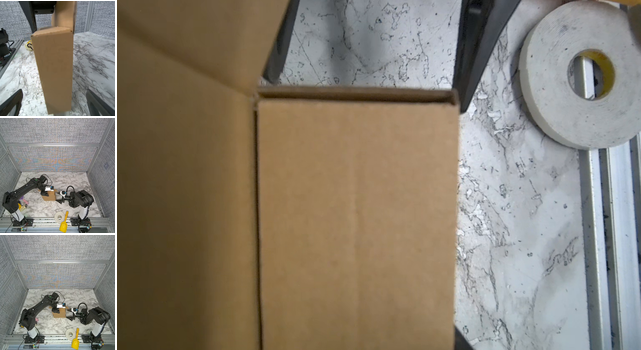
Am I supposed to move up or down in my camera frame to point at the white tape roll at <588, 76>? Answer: Up, toward the white tape roll at <588, 76>.
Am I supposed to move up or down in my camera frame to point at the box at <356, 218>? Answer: Up, toward the box at <356, 218>.
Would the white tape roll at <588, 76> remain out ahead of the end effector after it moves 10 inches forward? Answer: no
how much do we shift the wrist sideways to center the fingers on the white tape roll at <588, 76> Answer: Roughly 8 inches right.
